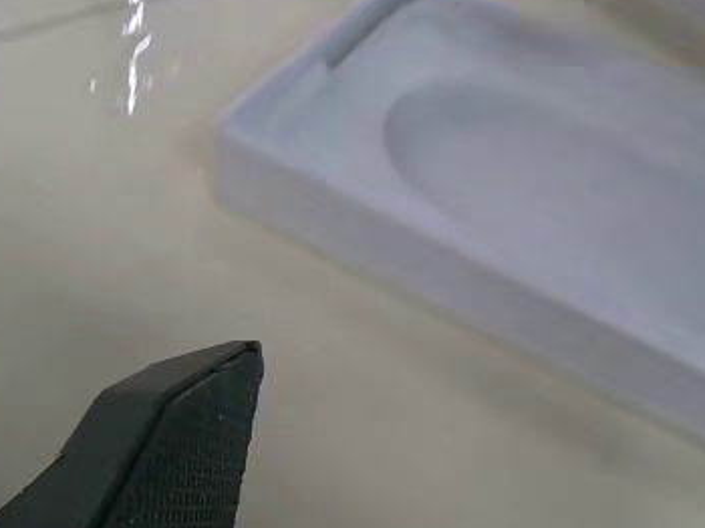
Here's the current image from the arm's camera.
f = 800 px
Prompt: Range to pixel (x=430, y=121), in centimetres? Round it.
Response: 20

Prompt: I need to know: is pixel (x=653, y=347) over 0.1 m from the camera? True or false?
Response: true

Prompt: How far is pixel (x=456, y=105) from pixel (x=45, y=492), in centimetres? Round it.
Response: 16

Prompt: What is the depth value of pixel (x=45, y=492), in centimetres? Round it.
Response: 7

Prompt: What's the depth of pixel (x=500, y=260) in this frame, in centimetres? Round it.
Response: 16

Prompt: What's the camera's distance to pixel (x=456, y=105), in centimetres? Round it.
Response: 21

